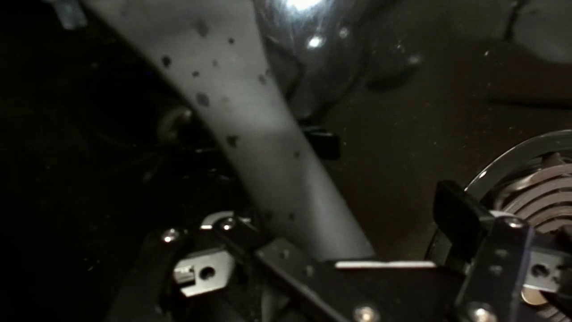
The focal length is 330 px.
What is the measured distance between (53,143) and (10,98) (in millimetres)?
26

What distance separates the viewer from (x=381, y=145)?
0.21 metres

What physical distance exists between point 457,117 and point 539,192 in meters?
0.10

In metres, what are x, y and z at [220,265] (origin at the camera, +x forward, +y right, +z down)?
(0.114, -0.023, 0.036)

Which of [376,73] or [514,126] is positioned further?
[514,126]

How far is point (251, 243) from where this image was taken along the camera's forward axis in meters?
0.10

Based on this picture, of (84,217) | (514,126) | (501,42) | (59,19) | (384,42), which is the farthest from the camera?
(514,126)

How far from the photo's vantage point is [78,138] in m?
0.16

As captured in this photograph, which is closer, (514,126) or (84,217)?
(84,217)

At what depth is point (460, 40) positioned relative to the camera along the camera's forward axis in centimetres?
21.1

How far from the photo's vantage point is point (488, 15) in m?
0.21

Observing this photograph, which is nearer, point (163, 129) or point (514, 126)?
point (163, 129)

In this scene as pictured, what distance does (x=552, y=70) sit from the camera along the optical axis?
9.38 inches

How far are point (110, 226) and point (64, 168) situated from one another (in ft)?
0.12

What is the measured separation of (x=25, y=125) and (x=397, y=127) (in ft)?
0.67

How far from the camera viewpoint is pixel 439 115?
22.0 centimetres

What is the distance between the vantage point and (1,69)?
14.6cm

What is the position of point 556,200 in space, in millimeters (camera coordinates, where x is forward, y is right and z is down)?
(256, 210, 30)

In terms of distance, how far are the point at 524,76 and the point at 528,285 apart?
0.592 ft

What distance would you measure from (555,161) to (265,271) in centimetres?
27.2

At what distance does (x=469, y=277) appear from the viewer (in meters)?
0.08

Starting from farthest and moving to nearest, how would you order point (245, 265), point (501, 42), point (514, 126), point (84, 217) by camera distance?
point (514, 126)
point (501, 42)
point (84, 217)
point (245, 265)

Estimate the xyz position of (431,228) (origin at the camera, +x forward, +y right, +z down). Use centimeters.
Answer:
(24.3, 10.6, 4.9)
